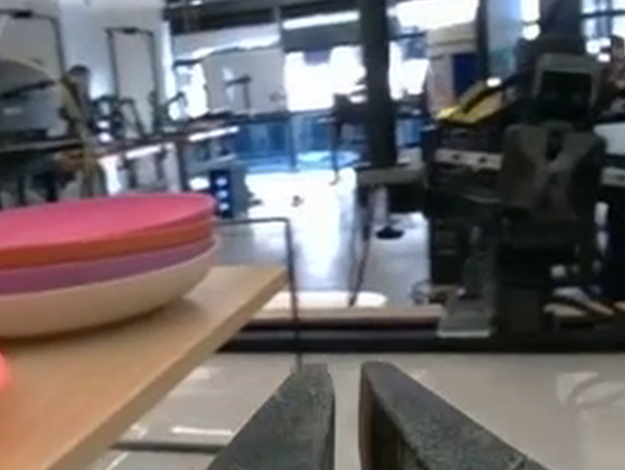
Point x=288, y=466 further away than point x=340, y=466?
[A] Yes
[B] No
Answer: B
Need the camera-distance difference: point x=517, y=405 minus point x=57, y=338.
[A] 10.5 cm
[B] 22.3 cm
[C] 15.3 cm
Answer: B
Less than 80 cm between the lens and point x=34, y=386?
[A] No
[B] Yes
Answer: B
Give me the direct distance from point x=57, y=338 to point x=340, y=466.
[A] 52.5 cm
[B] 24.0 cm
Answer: B
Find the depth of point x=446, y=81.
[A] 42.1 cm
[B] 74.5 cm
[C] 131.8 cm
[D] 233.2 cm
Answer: C
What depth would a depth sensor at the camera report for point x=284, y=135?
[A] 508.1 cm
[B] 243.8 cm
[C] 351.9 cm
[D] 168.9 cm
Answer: A
